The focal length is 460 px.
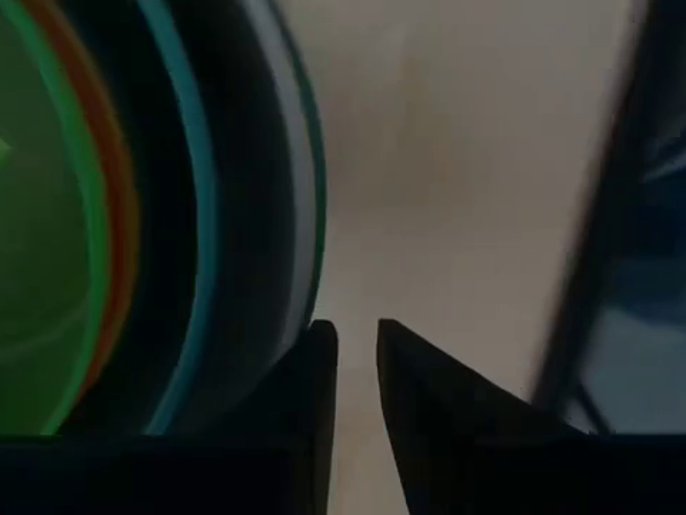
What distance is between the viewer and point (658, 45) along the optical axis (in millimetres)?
171

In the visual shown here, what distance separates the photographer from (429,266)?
0.20 meters

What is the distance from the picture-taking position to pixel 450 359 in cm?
8.4

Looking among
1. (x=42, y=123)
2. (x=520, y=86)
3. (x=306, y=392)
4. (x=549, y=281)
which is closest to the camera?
(x=306, y=392)

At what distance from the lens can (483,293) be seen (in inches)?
7.89

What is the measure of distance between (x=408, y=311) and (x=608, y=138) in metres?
0.10

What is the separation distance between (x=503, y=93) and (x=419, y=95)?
31 mm

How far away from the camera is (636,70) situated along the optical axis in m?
0.17

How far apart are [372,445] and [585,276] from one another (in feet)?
0.40

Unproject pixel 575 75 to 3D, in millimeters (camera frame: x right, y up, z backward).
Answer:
(85, 67, -174)

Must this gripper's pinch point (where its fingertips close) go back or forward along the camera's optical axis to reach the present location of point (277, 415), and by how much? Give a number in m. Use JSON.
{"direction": "back", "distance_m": 0.048}

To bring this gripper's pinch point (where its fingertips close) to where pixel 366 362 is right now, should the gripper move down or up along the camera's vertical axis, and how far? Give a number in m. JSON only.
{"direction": "down", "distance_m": 0.027}

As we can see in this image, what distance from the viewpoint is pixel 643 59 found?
173mm

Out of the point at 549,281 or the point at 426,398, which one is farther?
the point at 549,281

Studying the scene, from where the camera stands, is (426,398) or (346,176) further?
(346,176)

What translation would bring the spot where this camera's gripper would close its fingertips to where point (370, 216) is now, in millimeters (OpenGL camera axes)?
(7, 37, -79)

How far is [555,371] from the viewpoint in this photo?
0.21 meters

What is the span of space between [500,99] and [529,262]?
6.7cm

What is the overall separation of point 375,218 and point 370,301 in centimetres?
3.6

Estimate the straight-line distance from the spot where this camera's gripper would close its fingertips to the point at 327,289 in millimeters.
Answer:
89

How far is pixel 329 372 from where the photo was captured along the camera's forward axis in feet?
0.26

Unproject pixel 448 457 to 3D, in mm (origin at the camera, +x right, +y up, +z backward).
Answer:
(15, -28, -66)

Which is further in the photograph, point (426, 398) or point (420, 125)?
point (420, 125)

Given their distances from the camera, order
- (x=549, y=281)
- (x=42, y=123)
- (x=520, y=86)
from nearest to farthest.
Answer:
(x=42, y=123) < (x=520, y=86) < (x=549, y=281)

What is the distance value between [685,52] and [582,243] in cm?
7.6

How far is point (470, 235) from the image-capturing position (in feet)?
0.63

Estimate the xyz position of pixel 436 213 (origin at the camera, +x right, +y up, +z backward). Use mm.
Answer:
(37, 18, -189)
